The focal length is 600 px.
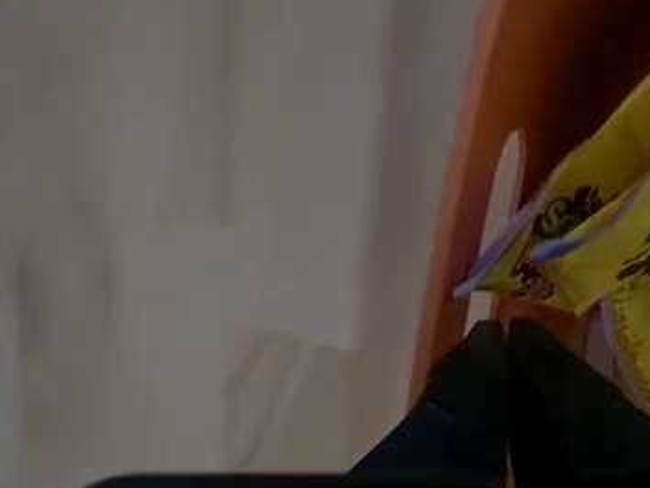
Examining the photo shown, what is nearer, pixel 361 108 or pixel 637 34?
pixel 637 34

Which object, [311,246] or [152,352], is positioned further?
[152,352]

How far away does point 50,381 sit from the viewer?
0.816 feet

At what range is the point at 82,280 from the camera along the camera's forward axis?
232 millimetres

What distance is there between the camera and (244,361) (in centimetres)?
20.3

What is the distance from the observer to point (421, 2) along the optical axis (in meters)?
0.16

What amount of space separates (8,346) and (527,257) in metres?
0.22

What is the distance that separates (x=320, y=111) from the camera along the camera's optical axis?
0.18 m

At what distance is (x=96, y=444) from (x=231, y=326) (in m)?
0.08

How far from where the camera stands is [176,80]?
0.20 m

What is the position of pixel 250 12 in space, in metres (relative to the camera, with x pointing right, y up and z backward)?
(-0.021, 0.068, -0.182)

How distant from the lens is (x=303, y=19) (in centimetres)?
17.4

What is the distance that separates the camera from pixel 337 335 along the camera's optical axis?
18.5 cm

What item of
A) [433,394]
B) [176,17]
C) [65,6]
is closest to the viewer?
[433,394]

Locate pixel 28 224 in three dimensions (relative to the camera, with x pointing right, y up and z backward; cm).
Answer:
(-10.6, 0.7, -24.0)

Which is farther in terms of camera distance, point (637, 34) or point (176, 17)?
point (176, 17)

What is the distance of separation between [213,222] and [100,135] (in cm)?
5.2

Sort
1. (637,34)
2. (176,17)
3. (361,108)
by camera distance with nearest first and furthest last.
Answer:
1. (637,34)
2. (361,108)
3. (176,17)

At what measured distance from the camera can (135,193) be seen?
0.700ft

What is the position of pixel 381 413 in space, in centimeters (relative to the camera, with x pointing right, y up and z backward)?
(1.8, -5.1, -18.2)

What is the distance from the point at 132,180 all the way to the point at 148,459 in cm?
10.1

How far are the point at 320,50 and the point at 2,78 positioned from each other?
0.416 feet

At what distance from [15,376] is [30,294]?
36 millimetres
